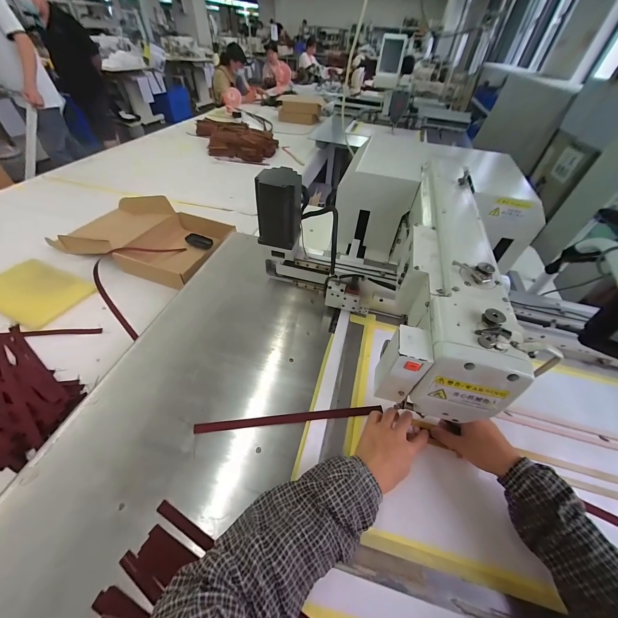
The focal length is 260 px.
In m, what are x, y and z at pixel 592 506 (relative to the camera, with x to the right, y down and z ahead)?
(0.470, 0.328, 0.433)

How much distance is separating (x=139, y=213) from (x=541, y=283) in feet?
4.904

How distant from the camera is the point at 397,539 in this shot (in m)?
0.398

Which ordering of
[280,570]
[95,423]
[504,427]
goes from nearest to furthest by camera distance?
[280,570] < [95,423] < [504,427]

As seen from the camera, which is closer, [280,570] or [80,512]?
[280,570]

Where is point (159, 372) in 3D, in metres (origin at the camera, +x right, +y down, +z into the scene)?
(-0.311, 0.132, 0.541)

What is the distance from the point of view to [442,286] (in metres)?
0.399

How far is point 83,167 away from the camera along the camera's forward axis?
133.2 centimetres

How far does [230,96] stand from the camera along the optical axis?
7.422 feet

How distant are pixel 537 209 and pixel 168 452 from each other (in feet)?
3.170

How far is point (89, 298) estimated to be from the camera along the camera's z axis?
82.4 cm

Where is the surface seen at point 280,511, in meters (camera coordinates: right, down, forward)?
(-0.038, 0.274, 0.352)

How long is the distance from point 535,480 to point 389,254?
2.132ft

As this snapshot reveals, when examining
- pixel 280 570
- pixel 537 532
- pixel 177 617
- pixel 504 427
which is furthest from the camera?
pixel 504 427

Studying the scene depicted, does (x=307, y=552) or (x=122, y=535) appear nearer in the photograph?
(x=307, y=552)

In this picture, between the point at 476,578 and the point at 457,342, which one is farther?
the point at 476,578

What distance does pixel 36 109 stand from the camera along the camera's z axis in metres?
1.808

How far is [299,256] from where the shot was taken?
0.664m

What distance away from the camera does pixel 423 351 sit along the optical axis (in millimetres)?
331

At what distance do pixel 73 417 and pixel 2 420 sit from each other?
194 millimetres

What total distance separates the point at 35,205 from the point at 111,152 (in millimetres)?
528

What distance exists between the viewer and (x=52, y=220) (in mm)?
1083

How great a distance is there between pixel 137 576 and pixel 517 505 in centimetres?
52.1
